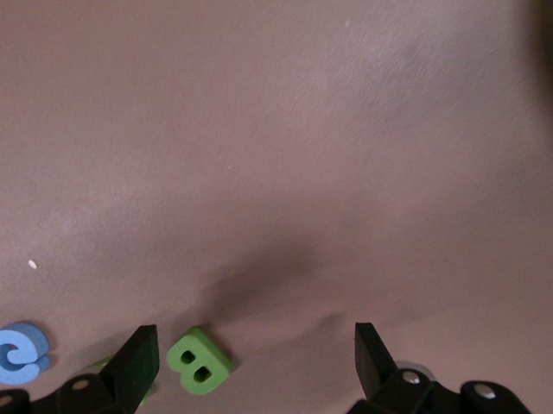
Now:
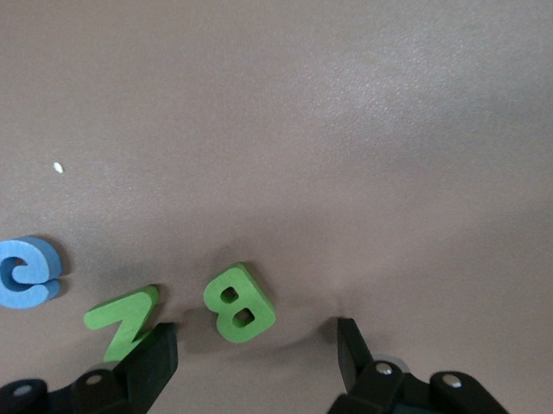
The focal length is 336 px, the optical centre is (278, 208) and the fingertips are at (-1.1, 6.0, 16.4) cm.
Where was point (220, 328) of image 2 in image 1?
[184, 384]
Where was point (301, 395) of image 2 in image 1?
out of view
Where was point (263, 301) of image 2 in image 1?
[217, 360]
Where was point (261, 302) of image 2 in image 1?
[215, 361]
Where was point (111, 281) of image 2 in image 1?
[93, 350]
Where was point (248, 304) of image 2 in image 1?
[204, 363]
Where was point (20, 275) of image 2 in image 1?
[14, 358]
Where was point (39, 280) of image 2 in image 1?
[30, 360]
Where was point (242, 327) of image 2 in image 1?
[202, 382]
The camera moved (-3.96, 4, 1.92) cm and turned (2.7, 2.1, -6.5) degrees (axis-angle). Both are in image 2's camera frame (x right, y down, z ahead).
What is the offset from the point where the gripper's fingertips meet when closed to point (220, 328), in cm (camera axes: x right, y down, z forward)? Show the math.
In image 1: (184, 384)
Lens distortion: small
Corrected for the turn = (184, 384) rotated by (-2.7, -2.1, 6.5) degrees = (147, 394)
Parallax in x = 147 − 220 = -73 px
Pixels from centre = 147 − 278 = -131 px
Depth = (focal length × move right − pixels from centre × move ahead) / parallax = (336 × (-3.96) − (-131) × 1.92) / (-73) = (-1330.56 − (-251.52)) / (-73) = -1079.04 / (-73) = 14.8 cm
Right of the camera = (x − centre x) × depth / focal length = (220 − 278) × 14.8 / 336 = -2.6 cm
Down from the camera = (y − centre y) × depth / focal length = (328 − 208) × 14.8 / 336 = 5.3 cm
Offset = (right, down, depth) − fingertips = (-2.6, 5.3, 14.8) − (-1.1, 6.0, 16.4) = (-1.5, -0.7, -1.6) cm
If I closed now, would that point be between the fingertips? yes
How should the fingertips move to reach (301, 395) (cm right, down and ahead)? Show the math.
In image 1: out of view, so can't triangulate
Depth ≈ 15.6 cm
Right of the camera = (x − centre x) × depth / focal length = (301 − 278) × 15.6 / 336 = 1.1 cm
Down from the camera = (y − centre y) × depth / focal length = (395 − 208) × 15.6 / 336 = 8.7 cm
Offset = (right, down, depth) − fingertips = (1.1, 8.7, 15.6) − (-1.1, 6.0, 16.4) = (2.2, 2.7, -0.8) cm
If I closed now, would that point be between the fingertips? no
